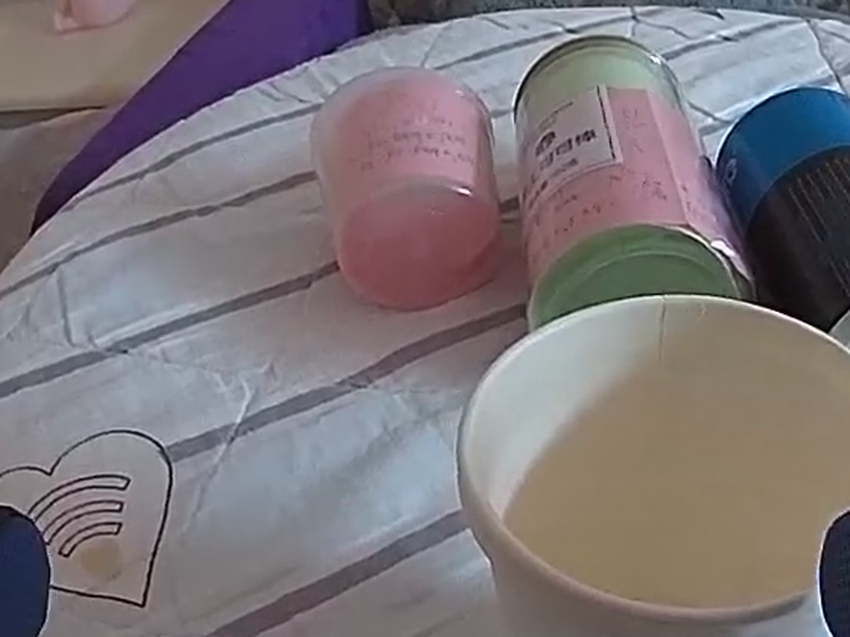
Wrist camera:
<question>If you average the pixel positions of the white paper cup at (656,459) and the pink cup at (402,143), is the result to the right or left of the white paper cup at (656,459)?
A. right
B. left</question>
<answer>B</answer>
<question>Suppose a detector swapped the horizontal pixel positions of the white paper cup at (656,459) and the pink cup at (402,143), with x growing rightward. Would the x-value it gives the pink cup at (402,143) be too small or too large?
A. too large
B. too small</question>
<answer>A</answer>
